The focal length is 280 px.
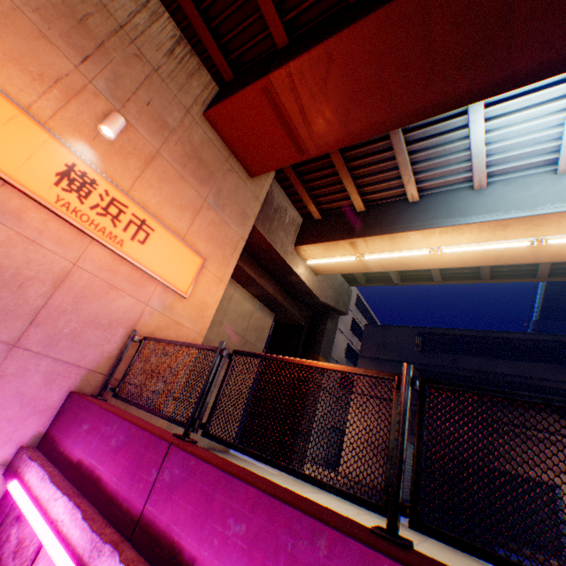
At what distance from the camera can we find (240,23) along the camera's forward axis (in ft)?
22.1

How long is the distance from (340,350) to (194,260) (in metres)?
24.2

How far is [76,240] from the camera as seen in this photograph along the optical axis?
493 cm

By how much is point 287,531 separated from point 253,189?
8208 millimetres

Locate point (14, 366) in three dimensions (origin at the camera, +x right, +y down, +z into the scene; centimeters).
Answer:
(-402, 125, 424)

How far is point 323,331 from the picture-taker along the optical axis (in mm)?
14125

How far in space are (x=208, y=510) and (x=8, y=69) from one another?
6.55m

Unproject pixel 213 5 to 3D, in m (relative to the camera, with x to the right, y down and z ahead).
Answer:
(-1.63, -6.51, 6.64)

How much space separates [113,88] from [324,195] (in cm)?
700

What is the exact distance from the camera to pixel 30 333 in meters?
4.40

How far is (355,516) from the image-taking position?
730cm

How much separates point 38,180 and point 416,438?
20.2 ft

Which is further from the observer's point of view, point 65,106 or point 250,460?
point 250,460

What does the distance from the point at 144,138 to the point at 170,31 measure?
9.36ft

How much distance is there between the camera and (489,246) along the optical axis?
26.7 ft

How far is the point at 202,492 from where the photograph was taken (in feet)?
8.46

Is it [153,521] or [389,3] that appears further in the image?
[389,3]

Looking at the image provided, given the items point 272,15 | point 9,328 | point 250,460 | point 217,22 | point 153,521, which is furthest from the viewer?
point 250,460

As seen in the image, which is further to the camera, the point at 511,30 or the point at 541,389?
the point at 541,389

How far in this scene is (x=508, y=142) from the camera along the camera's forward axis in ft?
23.3

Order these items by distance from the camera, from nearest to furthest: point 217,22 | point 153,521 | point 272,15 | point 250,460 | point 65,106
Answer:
point 153,521
point 65,106
point 272,15
point 217,22
point 250,460

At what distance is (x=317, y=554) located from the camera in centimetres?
190

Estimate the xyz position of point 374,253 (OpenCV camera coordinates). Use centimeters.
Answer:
(325, -105, 1004)
